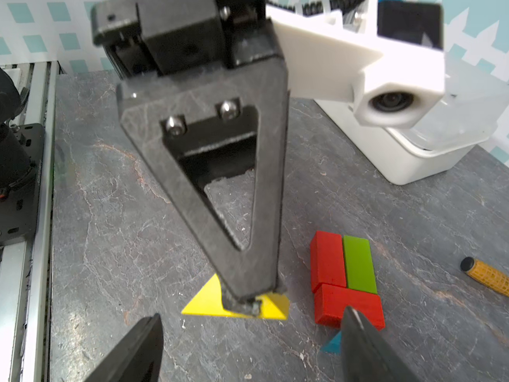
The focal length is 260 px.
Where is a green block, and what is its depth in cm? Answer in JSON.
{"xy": [358, 254], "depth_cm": 29.4}
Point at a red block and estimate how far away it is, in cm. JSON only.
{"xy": [326, 247], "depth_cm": 29.6}
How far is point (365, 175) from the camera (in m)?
0.418
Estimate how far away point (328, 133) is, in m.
0.477
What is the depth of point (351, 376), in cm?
7.1
